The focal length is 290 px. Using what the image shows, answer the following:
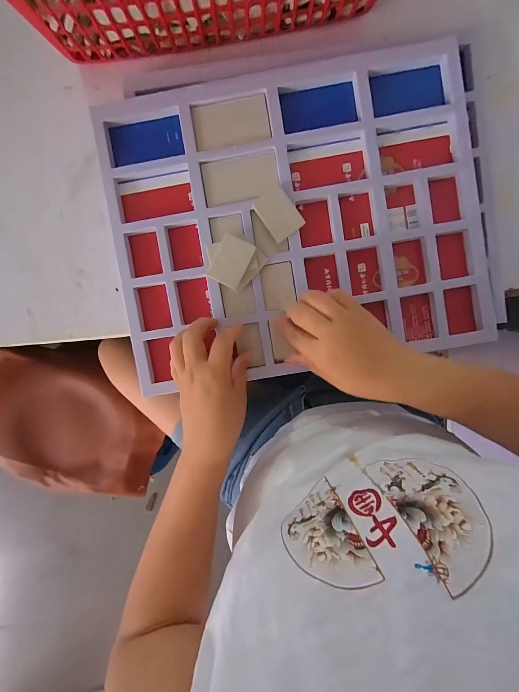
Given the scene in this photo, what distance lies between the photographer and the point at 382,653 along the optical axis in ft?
0.458

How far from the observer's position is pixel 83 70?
0.368 meters

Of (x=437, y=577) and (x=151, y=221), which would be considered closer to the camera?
(x=437, y=577)

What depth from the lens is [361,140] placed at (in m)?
0.333

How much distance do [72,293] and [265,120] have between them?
1.070 ft

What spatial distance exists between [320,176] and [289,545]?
14.88 inches

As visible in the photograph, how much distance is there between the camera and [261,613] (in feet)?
0.583

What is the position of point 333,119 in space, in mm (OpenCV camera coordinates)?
(87, -266, 336)

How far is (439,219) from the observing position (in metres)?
0.356

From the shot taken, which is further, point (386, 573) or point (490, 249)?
point (490, 249)

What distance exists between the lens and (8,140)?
1.264 ft

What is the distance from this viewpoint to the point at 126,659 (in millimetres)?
254

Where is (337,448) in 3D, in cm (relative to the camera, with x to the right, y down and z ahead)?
(7.8, 10.4, 28.9)

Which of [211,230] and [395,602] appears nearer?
[395,602]

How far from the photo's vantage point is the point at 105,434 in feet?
1.953

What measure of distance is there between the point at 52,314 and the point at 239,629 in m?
0.400

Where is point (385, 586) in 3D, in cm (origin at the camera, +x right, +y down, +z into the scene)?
(7.2, 13.8, 16.4)

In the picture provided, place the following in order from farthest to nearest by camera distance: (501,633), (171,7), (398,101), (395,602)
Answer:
(398,101) > (171,7) > (395,602) > (501,633)

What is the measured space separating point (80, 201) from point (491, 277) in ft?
1.715

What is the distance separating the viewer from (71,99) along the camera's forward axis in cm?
38.0

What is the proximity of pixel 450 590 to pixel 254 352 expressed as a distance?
0.831 ft

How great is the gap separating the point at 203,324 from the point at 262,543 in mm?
206

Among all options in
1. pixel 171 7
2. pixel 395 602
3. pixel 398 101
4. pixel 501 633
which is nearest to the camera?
pixel 501 633
